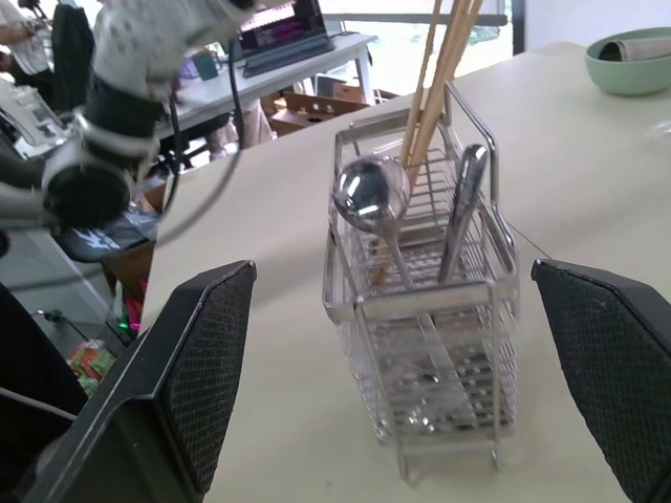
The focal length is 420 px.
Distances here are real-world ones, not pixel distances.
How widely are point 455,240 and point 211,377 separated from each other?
0.558 ft

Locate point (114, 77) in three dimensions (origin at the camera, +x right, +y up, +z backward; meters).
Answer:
(-0.153, 0.123, -0.291)

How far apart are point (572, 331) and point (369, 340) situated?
0.338 feet

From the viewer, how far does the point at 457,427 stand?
0.226 metres

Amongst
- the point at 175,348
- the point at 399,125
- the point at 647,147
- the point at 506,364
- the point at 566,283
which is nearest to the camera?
the point at 175,348

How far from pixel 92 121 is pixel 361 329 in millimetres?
264

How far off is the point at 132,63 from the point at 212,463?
0.980ft

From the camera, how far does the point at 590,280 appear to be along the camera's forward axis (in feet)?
0.255

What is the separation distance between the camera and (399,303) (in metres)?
0.167

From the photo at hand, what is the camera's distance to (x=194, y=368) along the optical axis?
6.4 centimetres

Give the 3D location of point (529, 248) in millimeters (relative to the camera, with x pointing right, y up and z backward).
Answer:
(177, 1, -366)

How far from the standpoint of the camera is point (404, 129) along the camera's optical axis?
30.1 centimetres

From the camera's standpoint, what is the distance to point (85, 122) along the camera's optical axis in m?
0.307

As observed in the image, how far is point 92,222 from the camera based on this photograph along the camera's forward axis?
13.09 inches

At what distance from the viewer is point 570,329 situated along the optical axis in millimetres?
85

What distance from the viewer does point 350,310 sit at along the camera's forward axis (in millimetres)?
172

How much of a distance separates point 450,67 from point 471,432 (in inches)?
8.79

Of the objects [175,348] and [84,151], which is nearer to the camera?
[175,348]

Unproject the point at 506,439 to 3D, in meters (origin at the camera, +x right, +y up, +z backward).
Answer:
(0.105, -0.113, -0.244)

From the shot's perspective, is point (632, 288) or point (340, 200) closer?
point (632, 288)

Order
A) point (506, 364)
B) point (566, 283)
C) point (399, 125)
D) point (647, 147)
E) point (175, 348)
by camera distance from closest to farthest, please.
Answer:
point (175, 348), point (566, 283), point (506, 364), point (399, 125), point (647, 147)

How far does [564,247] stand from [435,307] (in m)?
0.249
